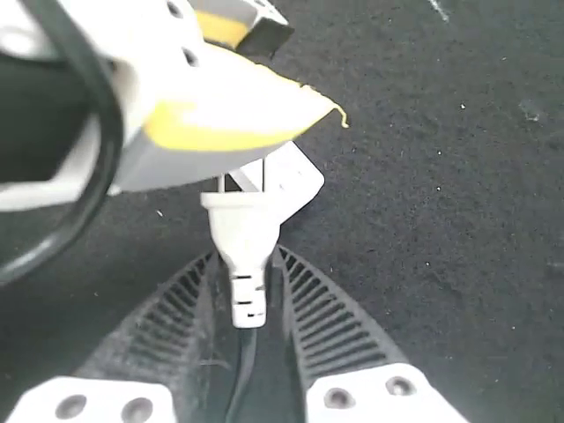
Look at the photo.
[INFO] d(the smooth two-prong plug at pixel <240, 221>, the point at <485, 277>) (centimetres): 16.2
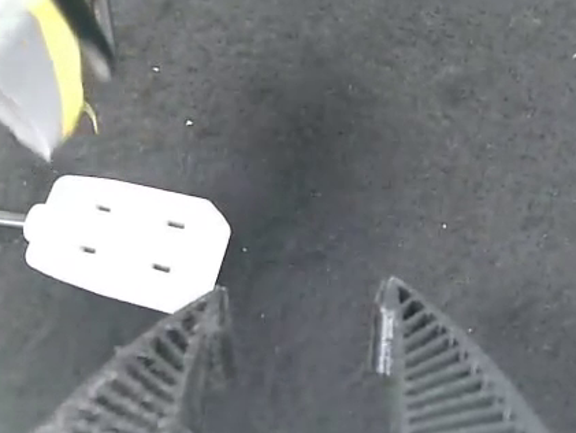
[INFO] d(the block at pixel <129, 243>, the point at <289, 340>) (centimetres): 5.1
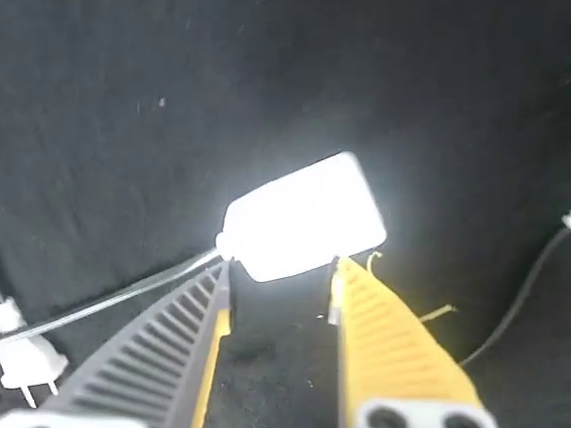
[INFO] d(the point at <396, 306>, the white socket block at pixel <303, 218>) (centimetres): 4.8
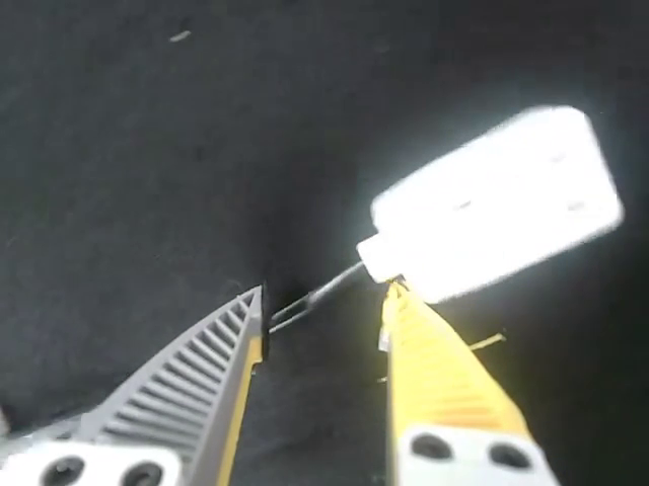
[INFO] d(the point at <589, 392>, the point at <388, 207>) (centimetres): 8.1
